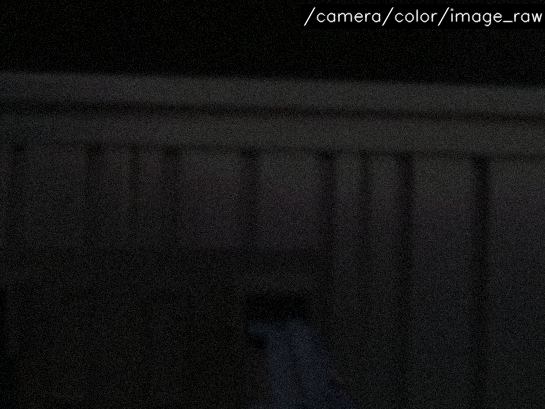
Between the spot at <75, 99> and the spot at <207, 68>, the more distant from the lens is the spot at <207, 68>.
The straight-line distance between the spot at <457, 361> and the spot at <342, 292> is 68 millimeters.
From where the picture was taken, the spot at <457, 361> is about 353 millimeters away.
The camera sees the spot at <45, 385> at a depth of 326 millimeters.
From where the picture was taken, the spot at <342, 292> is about 351 millimeters away.
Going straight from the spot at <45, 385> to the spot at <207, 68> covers 826 millimeters.
